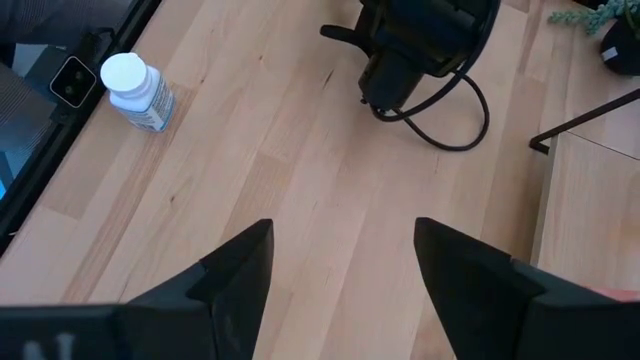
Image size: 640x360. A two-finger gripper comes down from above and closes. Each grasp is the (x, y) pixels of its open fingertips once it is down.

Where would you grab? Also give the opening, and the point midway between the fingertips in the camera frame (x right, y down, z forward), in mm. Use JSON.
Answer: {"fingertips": [[105, 112], [171, 70]], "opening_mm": 76, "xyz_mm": [-179, -88, 326]}

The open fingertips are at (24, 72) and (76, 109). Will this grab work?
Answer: Yes

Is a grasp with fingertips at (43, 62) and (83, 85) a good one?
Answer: Yes

